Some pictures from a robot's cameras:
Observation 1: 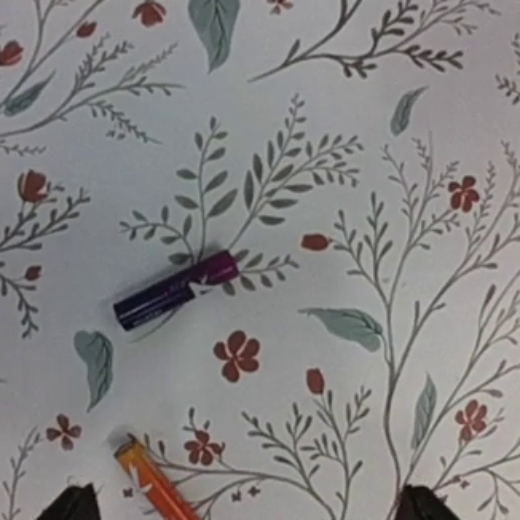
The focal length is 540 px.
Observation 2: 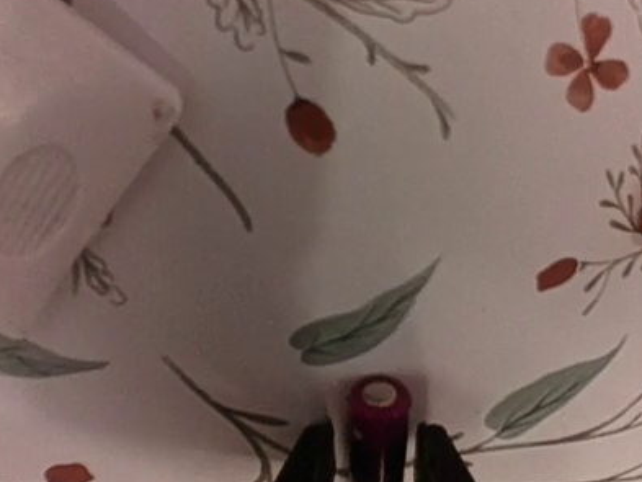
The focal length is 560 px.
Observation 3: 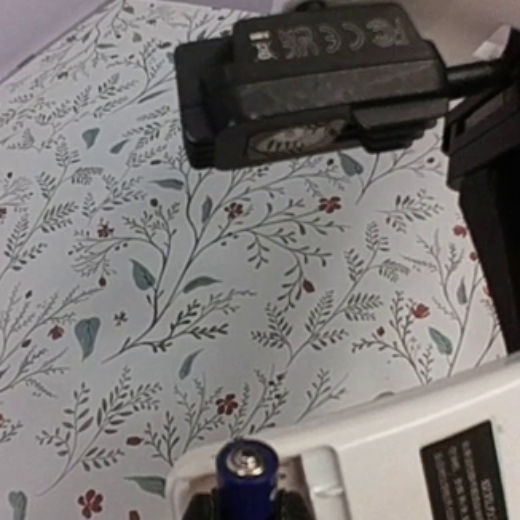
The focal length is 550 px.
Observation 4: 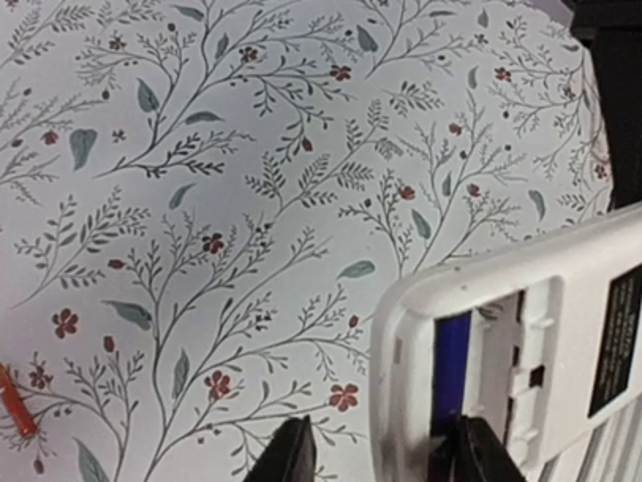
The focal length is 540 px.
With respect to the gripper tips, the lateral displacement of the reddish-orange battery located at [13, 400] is 0.199 m to the left.
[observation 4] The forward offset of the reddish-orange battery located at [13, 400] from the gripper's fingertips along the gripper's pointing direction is 0.089 m.
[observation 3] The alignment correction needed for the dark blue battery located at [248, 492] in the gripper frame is 0.000 m to the right and 0.017 m up.
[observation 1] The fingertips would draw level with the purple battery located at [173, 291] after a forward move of 0.091 m.
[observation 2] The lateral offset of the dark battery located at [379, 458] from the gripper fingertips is 0.001 m to the right.
